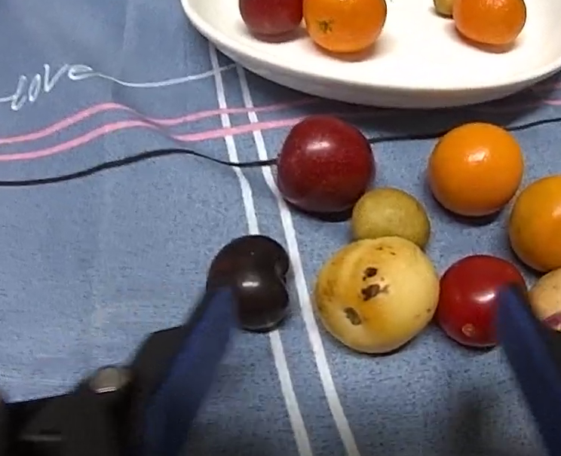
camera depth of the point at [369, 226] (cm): 16.0
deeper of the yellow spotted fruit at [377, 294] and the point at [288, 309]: point at [288, 309]
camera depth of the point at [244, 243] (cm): 15.4
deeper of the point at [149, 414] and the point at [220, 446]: point at [220, 446]
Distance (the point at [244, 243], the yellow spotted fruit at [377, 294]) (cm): 4.9
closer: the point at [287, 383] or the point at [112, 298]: point at [287, 383]
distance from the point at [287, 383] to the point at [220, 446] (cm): 3.0
